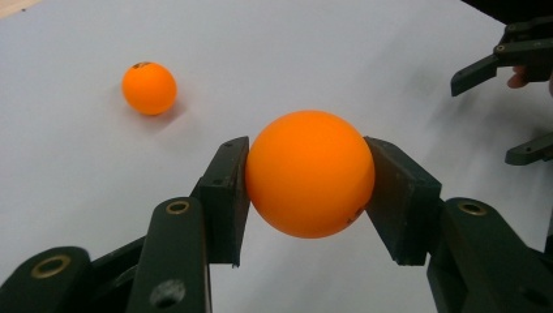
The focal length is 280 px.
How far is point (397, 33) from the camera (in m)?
0.336
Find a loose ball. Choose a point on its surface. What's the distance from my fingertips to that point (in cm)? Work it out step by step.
Where the fingertips would meet: at (301, 161), depth ≈ 11.2 cm
Loose ball: at (149, 86), depth ≈ 20.9 cm
Forward = object depth - fingertip depth = 20.9 - 11.2 = 9.7 cm
Right of the fingertips ≈ -10.4 cm
Down from the fingertips ≈ -5.4 cm
Distance = sqrt(forward^2 + right^2 + down^2) = sqrt(9.7^2 + (-10.4)^2 + (-5.4)^2) = 15.2 cm
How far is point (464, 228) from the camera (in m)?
0.063
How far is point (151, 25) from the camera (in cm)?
28.0
